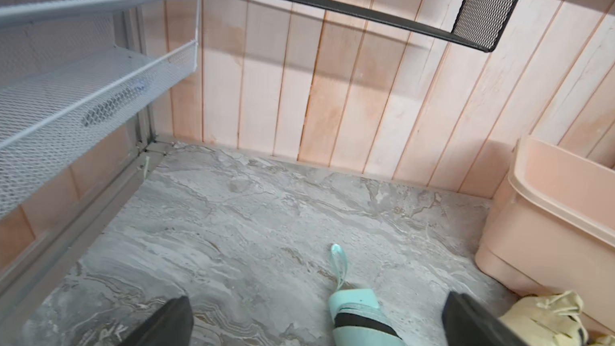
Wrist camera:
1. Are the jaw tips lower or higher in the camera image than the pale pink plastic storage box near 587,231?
Lower.
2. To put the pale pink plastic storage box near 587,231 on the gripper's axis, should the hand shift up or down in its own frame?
Down.
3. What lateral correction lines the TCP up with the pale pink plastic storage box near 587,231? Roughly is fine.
27 centimeters right.
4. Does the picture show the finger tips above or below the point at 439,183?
Below.
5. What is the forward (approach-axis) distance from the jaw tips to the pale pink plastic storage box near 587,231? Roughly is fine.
15 centimeters.
